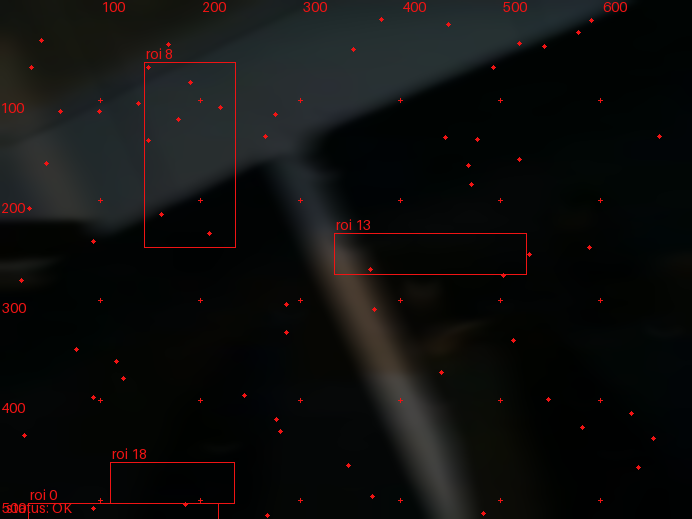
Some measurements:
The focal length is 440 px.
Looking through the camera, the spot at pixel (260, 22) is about 649 millimeters away.
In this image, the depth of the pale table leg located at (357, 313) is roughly 640 millimeters.
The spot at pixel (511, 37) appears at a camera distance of 627 millimeters.
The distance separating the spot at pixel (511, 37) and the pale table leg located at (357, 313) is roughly 452 millimeters.
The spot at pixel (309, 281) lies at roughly 646 millimeters from the camera.
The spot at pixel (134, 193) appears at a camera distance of 678 millimeters.
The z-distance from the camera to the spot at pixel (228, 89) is 656 millimeters.
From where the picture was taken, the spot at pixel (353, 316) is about 641 millimeters away.
